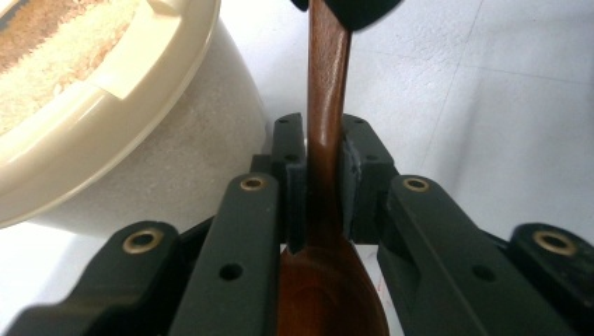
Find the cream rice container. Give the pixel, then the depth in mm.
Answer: 139,140, 120 millimeters
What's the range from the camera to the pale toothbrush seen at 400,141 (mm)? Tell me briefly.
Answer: I don't see a pale toothbrush.
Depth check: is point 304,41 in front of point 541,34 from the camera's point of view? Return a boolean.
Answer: false
